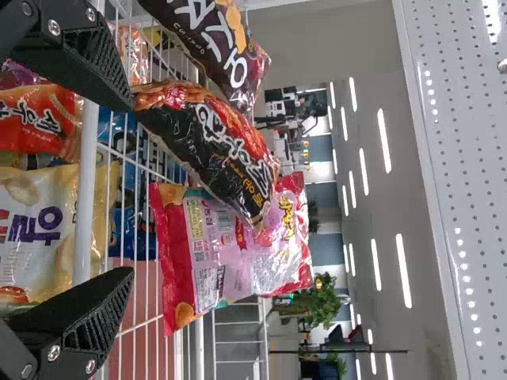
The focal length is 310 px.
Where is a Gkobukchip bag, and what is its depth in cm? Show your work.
Pixel: (210, 136)
Opposite edges: (151, 84), (271, 196)
Size in the image = √((271 − 151)² + (196 − 84)²) = 164 px
Actual size ≈ 19.0 cm
Distance = focal length × actual size / size in the image = 310 × 19.0 / 164 = 35.9 cm
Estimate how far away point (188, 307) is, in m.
0.354
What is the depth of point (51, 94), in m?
0.399
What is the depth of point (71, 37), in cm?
11.7
